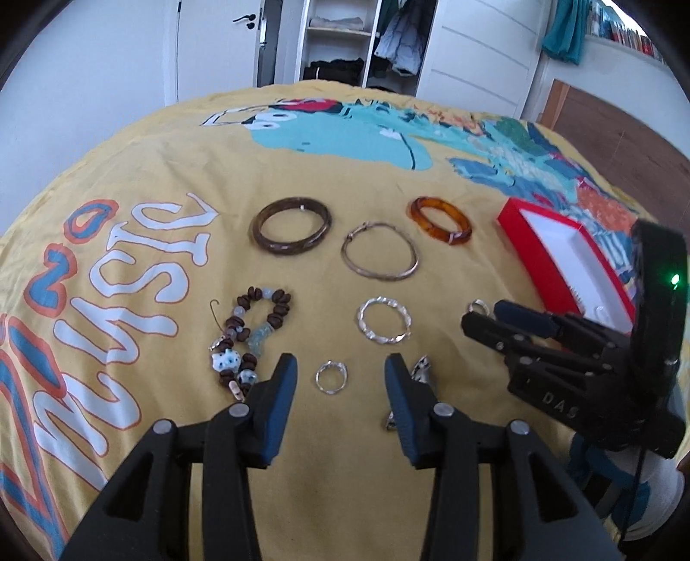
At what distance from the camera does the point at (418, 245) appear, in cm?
24.3 centimeters
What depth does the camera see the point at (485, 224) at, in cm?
28.7 centimeters
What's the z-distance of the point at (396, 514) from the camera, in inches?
3.9 inches
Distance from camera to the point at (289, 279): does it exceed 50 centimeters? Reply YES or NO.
NO
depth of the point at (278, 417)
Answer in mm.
80 millimeters
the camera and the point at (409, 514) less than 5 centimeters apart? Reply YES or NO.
NO
